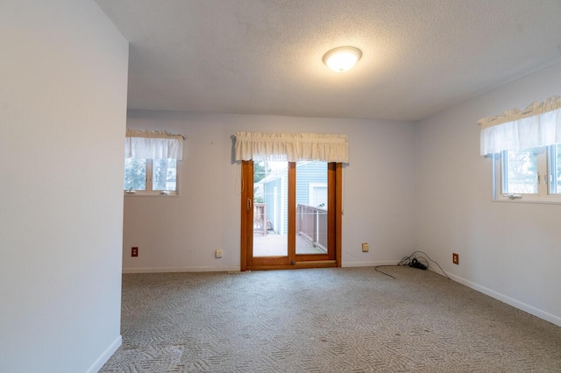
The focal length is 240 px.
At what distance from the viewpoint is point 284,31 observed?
1.64m

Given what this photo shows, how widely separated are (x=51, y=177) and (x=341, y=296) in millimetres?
2568

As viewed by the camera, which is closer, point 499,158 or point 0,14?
point 0,14

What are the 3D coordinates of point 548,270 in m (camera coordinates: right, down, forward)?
(2.34, 0.74, 2.08)

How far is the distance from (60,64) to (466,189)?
381 cm

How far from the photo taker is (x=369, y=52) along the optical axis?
1855 mm

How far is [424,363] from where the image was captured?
1.55 meters

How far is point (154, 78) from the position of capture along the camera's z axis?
237 cm

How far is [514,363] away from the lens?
1.55 m

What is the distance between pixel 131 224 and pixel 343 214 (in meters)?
3.00

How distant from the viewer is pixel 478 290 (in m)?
2.69

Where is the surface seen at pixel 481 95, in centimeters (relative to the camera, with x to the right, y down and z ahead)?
(227, -103, 268)

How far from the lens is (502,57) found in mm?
1938

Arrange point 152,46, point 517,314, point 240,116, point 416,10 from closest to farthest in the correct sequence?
point 416,10
point 152,46
point 517,314
point 240,116

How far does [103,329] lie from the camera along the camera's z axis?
153 cm

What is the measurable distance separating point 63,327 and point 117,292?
486 mm

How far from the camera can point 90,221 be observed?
140 cm

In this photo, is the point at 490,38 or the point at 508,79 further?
the point at 508,79

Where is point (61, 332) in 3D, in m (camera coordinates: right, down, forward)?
(-1.10, 0.73, 1.19)

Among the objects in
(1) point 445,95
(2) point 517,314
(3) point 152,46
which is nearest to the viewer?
(3) point 152,46

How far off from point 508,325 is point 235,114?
145 inches

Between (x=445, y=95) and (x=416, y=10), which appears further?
(x=445, y=95)

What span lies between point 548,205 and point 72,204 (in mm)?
3559
